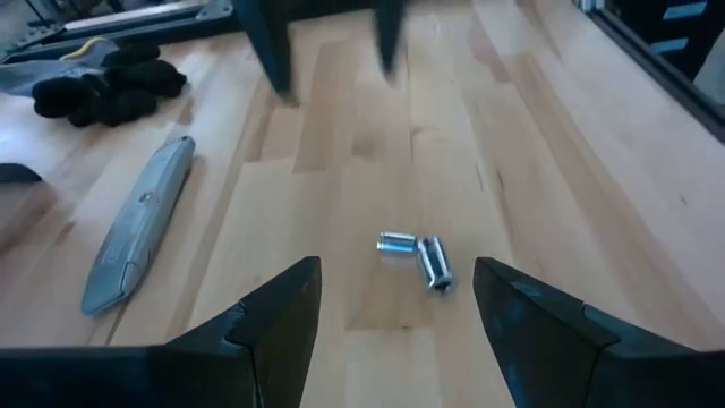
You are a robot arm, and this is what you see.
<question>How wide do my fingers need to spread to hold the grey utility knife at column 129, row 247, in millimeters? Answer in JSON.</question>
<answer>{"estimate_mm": 32}</answer>
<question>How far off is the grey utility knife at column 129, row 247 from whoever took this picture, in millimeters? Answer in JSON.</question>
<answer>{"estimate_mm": 224}</answer>
